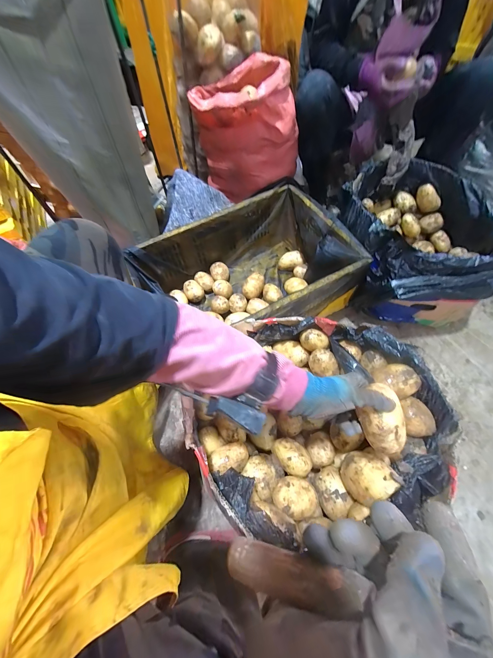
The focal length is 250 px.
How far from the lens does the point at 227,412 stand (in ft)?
1.08

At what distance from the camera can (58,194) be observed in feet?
2.97

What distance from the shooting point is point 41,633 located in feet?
0.76

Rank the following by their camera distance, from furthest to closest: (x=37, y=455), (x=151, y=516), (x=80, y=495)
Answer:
(x=151, y=516) > (x=80, y=495) > (x=37, y=455)

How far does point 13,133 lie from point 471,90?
1.26 meters

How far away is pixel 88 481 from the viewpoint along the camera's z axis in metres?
0.32

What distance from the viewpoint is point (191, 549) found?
18.74 inches

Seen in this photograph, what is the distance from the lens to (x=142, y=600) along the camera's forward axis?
0.27 m

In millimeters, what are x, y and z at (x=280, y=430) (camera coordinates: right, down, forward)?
(72, 211, 523)

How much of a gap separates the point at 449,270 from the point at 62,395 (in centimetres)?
81.6

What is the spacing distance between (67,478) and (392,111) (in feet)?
3.79

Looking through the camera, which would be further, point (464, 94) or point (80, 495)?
point (464, 94)

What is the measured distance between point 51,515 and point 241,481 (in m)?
0.25

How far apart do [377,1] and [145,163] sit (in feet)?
3.97

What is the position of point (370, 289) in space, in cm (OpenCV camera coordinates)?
(34.9, -11.2, 70.4)

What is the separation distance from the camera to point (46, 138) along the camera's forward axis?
600mm

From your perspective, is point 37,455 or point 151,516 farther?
point 151,516

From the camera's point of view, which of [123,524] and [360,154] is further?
[360,154]

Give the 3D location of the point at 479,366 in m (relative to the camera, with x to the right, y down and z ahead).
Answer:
(0.702, 0.113, 0.754)

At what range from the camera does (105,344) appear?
8.51 inches

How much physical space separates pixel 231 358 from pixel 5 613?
0.25 meters

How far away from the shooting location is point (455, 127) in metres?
0.78

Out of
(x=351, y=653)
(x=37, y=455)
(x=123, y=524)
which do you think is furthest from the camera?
(x=123, y=524)
